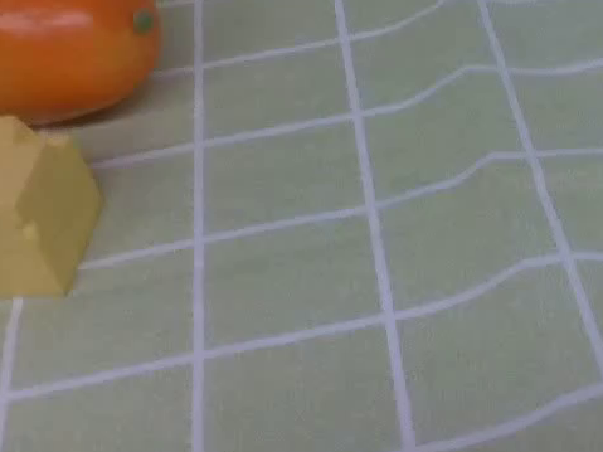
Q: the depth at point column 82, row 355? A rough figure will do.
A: In this image, the depth of point column 82, row 355 is roughly 0.30 metres.
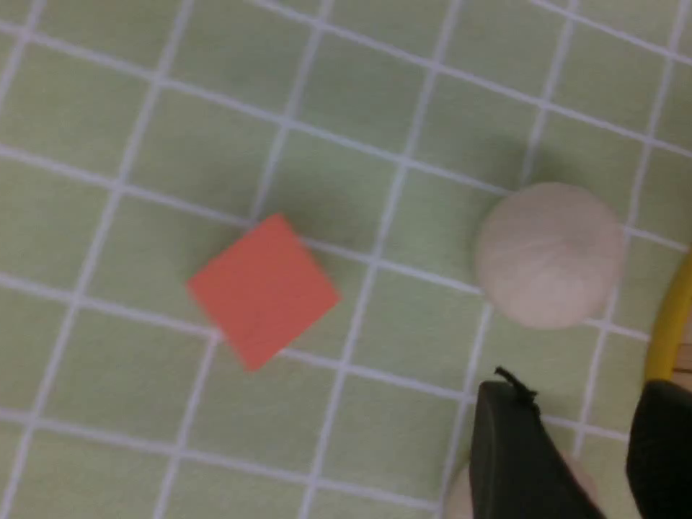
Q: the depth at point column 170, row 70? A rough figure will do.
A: In this image, the depth of point column 170, row 70 is roughly 0.23 metres.
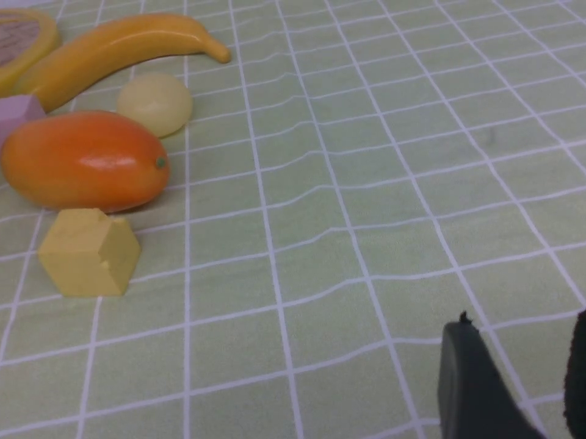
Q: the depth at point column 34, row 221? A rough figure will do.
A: In this image, the depth of point column 34, row 221 is roughly 0.37 metres.
